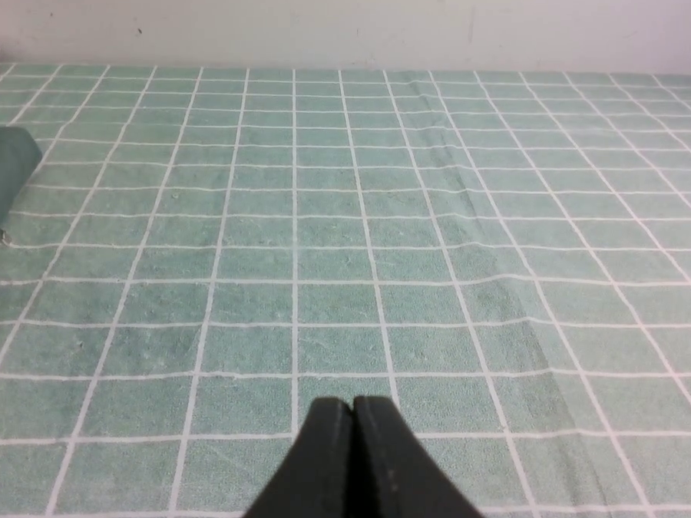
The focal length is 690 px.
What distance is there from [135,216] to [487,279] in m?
0.236

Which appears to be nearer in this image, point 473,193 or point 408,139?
point 473,193

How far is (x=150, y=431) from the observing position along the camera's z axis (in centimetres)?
30.8

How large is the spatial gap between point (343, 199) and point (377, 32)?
309 millimetres

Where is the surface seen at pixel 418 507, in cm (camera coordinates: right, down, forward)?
(0.8, 2.9, 8.0)

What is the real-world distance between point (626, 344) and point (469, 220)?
0.145 meters

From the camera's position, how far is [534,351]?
1.213 ft

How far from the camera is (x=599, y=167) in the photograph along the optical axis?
0.575 meters

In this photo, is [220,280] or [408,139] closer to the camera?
[220,280]

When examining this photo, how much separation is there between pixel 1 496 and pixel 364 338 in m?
0.183

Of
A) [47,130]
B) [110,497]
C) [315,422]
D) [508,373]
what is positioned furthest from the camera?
[47,130]

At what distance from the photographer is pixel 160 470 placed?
0.956ft

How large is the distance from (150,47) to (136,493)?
0.571 meters

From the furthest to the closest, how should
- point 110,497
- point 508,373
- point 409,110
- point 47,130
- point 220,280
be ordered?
point 409,110 → point 47,130 → point 220,280 → point 508,373 → point 110,497

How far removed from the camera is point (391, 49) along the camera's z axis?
75.4 centimetres

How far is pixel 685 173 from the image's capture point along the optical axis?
0.574 metres

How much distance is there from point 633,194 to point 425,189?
6.21 inches

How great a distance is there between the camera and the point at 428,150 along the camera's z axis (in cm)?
58.6

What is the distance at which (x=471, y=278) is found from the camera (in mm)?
425

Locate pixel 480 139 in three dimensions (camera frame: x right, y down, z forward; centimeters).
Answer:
(11.8, -10.5, 61.5)

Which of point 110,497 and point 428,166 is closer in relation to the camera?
point 110,497

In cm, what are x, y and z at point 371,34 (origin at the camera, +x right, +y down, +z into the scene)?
(2.7, -23.7, 74.2)

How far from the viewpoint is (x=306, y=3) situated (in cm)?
71.5
